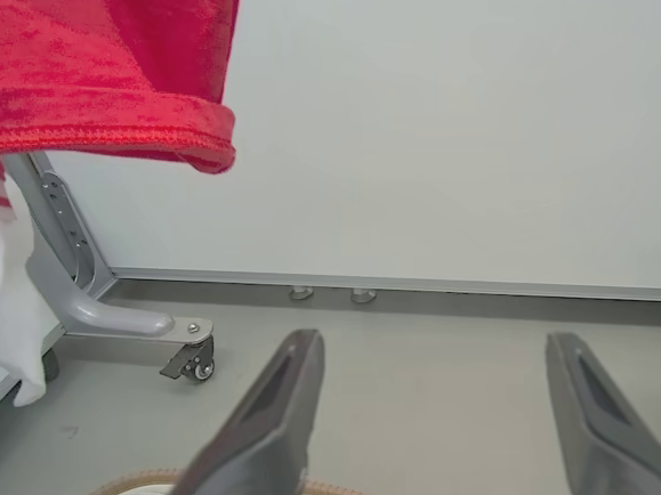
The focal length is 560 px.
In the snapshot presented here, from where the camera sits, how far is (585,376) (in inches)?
3.49

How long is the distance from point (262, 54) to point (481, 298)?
449mm

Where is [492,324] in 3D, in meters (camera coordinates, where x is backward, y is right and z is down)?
(-0.768, 0.231, 0.110)

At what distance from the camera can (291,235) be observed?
30.88 inches

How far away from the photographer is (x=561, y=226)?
65.5cm

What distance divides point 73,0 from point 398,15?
45.2 cm

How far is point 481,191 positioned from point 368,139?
147mm

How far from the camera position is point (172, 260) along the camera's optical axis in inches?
34.49

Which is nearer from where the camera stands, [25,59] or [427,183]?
[25,59]

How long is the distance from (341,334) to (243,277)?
0.560 ft

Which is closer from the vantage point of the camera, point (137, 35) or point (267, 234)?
point (137, 35)

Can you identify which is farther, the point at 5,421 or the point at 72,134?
the point at 5,421

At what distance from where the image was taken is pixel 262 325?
0.865 metres

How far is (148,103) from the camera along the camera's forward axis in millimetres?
196

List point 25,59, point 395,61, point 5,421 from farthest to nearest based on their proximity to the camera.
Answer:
point 5,421, point 395,61, point 25,59

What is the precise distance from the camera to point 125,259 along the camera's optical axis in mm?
902

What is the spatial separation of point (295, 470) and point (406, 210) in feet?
2.087

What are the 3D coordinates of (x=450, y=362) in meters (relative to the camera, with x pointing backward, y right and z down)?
(-0.724, 0.160, 0.154)

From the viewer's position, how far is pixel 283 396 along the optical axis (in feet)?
0.304

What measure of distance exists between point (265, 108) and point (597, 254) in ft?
1.446

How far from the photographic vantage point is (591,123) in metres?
0.582

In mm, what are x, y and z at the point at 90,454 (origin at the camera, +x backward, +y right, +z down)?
(-713, -293, 257)

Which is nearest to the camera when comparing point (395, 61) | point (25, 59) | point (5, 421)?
point (25, 59)
